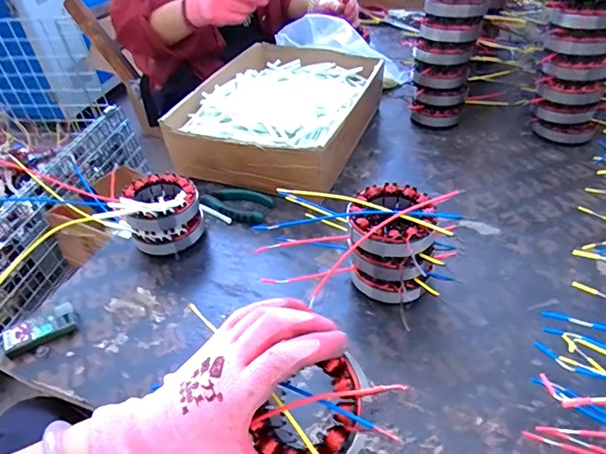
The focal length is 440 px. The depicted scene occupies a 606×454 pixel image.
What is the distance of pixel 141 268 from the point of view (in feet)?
1.72

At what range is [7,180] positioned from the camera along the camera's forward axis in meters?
1.17

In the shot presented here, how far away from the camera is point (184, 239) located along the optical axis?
1.725 ft

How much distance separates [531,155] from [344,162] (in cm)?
28.0

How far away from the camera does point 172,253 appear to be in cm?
52.3

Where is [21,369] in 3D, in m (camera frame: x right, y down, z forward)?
(-0.277, 0.140, 0.429)

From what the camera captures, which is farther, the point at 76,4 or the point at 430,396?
the point at 76,4

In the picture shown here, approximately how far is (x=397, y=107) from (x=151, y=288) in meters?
0.55

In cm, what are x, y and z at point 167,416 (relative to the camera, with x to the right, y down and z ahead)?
(-8.7, 12.1, 28.0)

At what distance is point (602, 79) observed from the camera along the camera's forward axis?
1.968 feet

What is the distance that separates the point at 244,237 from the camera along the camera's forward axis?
0.55 m

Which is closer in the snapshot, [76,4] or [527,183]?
[527,183]

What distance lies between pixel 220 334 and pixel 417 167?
0.43 metres

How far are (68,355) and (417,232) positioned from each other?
0.36 m

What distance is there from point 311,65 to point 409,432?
2.017 ft

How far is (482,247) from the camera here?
1.680ft

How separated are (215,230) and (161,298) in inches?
4.62

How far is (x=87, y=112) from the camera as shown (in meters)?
1.48

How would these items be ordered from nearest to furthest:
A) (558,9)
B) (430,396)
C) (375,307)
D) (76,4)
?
(430,396)
(375,307)
(558,9)
(76,4)

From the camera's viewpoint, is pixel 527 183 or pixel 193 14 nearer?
pixel 527 183

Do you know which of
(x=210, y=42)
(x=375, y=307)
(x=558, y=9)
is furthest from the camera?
(x=210, y=42)

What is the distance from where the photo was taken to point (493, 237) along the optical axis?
52.6 cm

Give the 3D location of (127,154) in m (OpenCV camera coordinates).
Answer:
(-0.544, -0.226, 1.357)
